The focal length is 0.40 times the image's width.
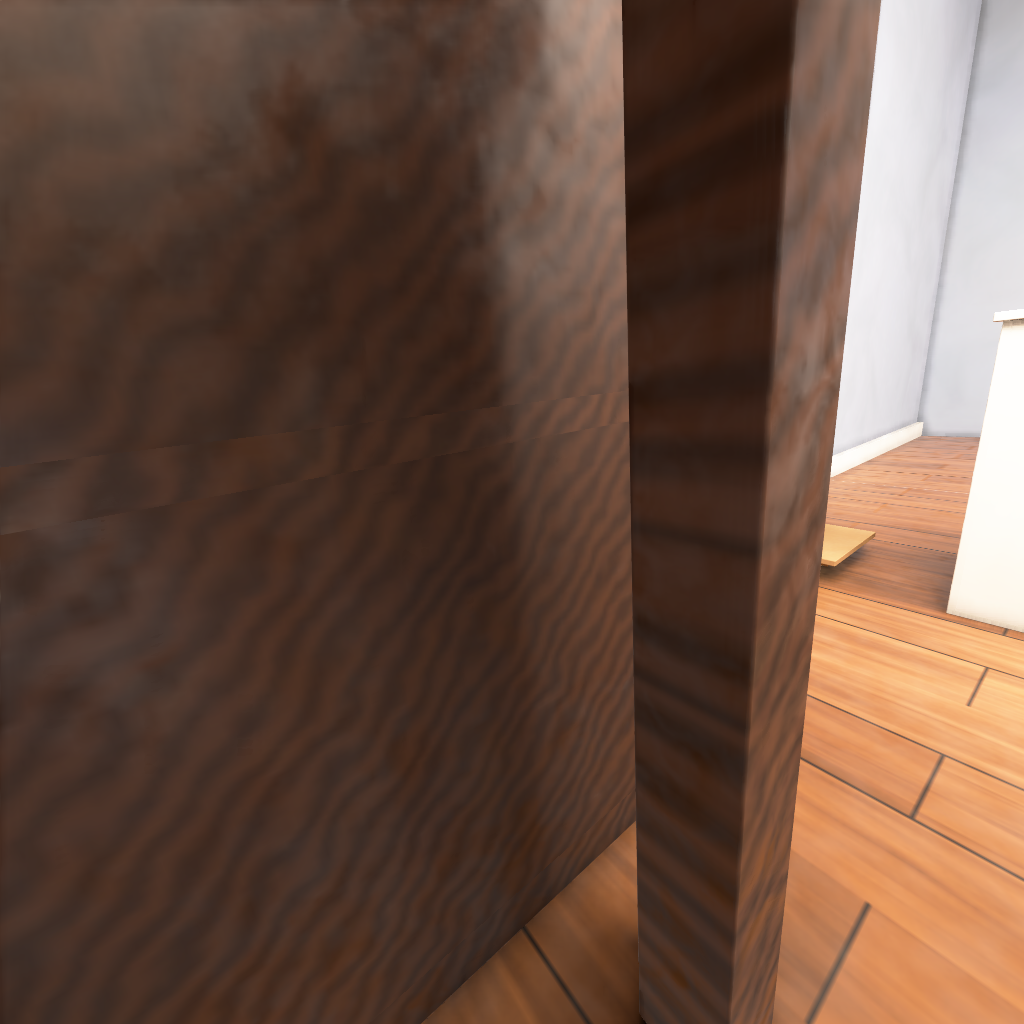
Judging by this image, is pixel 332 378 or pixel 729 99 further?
pixel 332 378

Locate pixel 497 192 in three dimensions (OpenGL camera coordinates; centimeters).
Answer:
(-0.9, 20.0, -28.0)

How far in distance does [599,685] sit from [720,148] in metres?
0.40

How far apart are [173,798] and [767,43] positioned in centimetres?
40.7

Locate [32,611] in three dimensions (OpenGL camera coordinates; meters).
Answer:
(-0.201, -0.042, -0.187)

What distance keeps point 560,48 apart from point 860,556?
1.26 meters

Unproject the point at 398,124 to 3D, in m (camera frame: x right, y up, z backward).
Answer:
(-0.061, 0.207, -0.240)

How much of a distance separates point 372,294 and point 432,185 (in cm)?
7.4

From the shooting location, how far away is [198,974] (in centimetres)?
25.2

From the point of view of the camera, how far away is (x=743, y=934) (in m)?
0.26

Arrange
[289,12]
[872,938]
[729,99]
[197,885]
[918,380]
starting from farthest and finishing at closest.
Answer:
[918,380], [872,938], [197,885], [289,12], [729,99]

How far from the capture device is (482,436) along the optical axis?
30.4 cm

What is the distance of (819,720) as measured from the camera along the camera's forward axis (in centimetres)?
63.1

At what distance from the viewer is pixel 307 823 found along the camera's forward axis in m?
0.28

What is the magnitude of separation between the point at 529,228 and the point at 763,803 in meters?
0.38

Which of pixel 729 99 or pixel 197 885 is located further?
pixel 197 885

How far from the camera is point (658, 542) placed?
9.18 inches

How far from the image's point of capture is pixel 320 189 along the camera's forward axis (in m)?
0.22

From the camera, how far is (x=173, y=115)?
0.19m

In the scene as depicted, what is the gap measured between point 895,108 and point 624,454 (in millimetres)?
2421

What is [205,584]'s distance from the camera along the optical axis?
0.22m

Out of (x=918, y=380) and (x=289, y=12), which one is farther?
(x=918, y=380)

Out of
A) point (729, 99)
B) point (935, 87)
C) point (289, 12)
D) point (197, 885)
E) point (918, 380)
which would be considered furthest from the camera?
point (918, 380)
